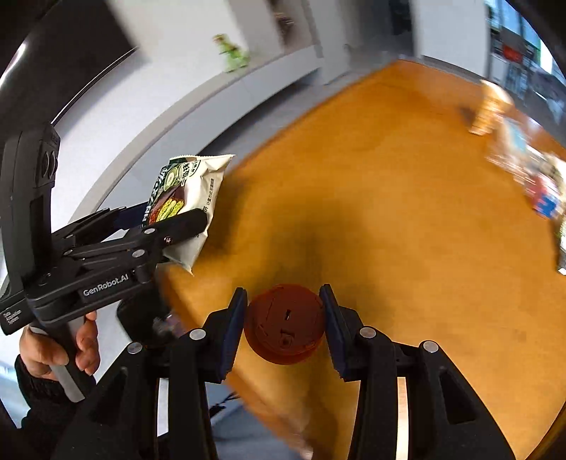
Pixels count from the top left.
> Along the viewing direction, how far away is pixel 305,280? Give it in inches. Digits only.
6.7
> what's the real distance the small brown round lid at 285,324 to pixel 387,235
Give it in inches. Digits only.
4.9
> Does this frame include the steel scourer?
No
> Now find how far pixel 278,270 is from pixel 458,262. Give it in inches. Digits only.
6.2
